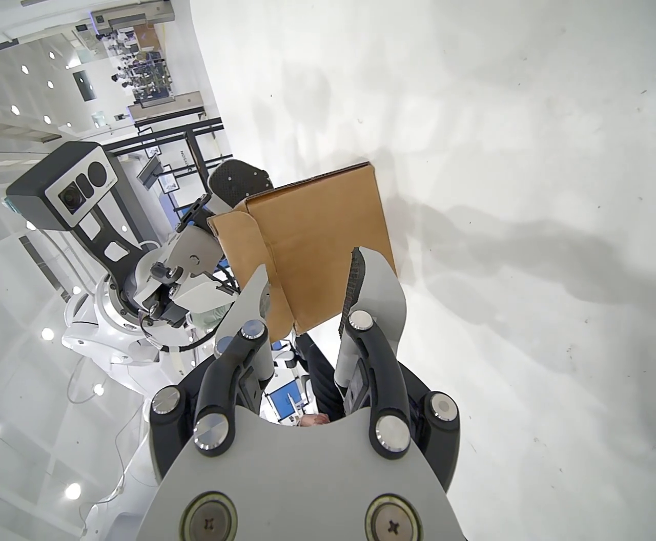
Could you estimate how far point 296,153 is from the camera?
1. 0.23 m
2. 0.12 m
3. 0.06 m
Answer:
1
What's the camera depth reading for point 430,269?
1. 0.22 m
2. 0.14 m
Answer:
2
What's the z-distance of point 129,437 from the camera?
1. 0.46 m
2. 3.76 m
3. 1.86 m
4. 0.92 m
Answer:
2
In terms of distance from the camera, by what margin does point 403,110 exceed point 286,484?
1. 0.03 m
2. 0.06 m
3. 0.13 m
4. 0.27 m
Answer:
2
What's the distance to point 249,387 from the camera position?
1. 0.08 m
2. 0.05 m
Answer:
1
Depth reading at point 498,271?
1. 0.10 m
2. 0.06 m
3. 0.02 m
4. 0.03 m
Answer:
1
